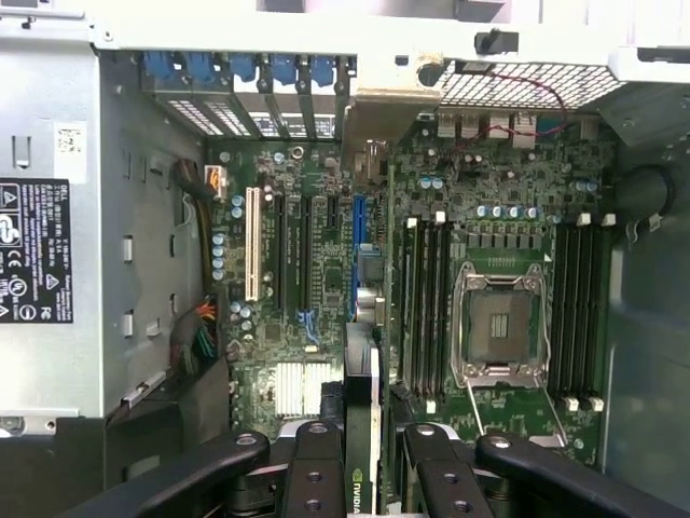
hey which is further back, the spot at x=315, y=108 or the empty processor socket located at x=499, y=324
the empty processor socket located at x=499, y=324
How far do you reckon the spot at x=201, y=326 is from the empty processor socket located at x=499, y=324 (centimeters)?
23.0 cm
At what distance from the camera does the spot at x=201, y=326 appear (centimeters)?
29.2 cm
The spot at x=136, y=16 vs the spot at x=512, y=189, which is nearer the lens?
the spot at x=136, y=16
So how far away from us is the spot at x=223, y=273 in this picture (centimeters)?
33.1 cm
